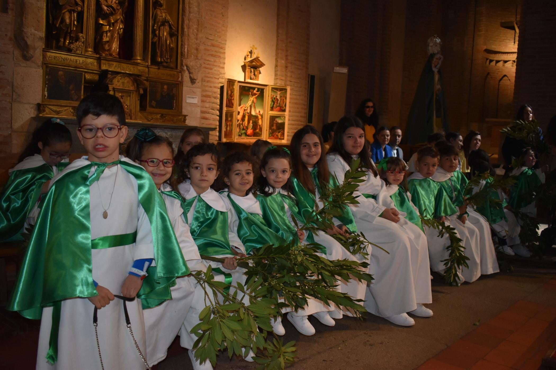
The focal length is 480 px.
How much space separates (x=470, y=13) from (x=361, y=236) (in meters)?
16.2

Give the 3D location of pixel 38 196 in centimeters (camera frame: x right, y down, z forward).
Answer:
(-199, 10, 403)

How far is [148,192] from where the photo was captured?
2.50 m

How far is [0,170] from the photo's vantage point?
19.4ft

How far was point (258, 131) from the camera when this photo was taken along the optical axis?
1103 cm

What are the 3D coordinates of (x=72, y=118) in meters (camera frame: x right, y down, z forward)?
(-3.37, -1.09, 7.95)

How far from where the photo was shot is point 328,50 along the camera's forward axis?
1375 cm

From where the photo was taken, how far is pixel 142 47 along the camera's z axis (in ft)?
30.6

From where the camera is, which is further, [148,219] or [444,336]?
[444,336]

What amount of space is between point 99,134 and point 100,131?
15mm

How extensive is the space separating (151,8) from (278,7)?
3.81 meters

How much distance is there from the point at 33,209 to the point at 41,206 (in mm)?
1421

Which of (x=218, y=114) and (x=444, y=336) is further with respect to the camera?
(x=218, y=114)

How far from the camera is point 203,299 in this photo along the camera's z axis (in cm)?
308

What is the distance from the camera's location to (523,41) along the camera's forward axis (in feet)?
38.9

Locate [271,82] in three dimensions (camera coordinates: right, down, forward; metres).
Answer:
(-0.17, -2.58, 12.15)

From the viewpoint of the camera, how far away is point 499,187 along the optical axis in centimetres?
634

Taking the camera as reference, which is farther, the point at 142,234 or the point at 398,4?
the point at 398,4

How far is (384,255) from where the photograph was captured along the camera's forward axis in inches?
174

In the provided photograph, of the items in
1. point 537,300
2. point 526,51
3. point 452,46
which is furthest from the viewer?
point 452,46

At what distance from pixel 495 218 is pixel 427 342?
3.01 meters

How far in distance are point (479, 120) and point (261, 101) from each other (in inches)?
429

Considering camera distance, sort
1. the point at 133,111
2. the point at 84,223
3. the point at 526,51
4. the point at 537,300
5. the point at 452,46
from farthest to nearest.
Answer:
the point at 452,46 → the point at 526,51 → the point at 133,111 → the point at 537,300 → the point at 84,223
